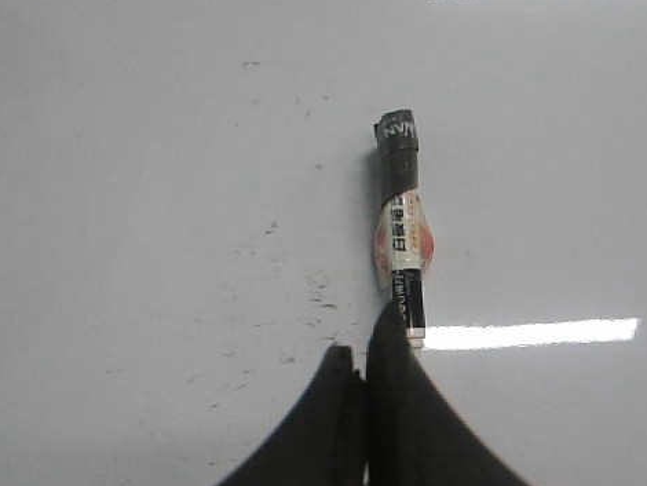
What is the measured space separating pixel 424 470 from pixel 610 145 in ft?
1.020

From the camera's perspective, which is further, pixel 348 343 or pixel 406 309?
pixel 348 343

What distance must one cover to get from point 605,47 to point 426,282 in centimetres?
16.2

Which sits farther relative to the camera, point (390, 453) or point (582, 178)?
point (582, 178)

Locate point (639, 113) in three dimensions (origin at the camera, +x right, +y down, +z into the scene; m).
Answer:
(0.167, -0.068, 0.348)

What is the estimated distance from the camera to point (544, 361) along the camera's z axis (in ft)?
1.069

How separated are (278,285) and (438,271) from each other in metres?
0.081

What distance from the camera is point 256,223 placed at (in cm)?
35.0

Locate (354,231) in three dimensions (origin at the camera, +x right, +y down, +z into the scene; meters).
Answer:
(0.016, -0.006, 0.345)

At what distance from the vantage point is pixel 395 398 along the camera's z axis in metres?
0.098

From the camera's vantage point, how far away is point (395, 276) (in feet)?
1.032

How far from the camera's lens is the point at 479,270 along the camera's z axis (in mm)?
337

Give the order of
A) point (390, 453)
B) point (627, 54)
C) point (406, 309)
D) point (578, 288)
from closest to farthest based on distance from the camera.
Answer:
point (390, 453) < point (406, 309) < point (578, 288) < point (627, 54)

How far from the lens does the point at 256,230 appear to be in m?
0.349

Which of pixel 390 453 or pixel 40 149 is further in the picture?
pixel 40 149

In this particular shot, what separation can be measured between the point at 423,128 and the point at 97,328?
0.194 meters

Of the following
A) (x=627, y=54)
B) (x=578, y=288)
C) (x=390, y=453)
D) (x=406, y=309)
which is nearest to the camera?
(x=390, y=453)

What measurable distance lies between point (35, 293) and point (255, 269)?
0.110m

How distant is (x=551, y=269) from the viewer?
335 millimetres

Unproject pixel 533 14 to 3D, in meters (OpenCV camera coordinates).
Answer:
(0.115, -0.125, 0.363)

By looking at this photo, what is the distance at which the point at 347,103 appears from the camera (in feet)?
1.181

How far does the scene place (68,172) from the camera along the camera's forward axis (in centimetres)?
36.2

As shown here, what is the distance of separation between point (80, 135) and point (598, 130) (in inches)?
10.71
